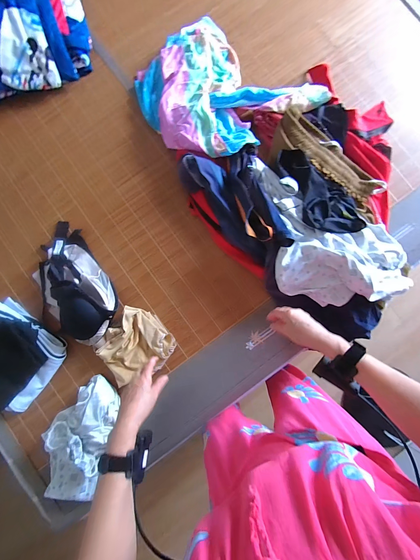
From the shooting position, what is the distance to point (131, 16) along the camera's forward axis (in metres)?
0.801

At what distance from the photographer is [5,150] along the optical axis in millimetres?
743

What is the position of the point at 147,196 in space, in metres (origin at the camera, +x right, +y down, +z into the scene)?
(-0.190, -0.254, 0.719)

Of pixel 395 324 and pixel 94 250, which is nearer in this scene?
pixel 94 250

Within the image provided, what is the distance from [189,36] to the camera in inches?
28.09

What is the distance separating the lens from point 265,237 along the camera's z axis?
0.597 m

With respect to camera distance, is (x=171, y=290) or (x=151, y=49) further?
(x=151, y=49)

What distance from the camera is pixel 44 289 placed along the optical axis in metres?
0.700

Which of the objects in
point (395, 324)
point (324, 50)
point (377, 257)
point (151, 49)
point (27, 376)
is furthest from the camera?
point (395, 324)

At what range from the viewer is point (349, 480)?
0.233 m

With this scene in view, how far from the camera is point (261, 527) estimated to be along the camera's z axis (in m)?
0.227

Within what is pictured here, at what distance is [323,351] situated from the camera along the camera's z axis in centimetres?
41.5

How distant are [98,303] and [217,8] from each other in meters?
1.066

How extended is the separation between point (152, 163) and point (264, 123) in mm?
355

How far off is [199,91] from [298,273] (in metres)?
0.597

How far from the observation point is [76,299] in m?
0.640

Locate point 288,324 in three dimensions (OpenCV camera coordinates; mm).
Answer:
(155, 88, 469)

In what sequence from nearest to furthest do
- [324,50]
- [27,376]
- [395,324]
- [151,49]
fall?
[27,376], [324,50], [151,49], [395,324]

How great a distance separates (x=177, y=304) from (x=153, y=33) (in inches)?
37.43

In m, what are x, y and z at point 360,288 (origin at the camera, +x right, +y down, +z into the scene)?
(0.367, 0.020, 0.581)

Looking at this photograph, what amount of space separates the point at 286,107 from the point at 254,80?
18.2 cm

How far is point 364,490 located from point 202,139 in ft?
2.446
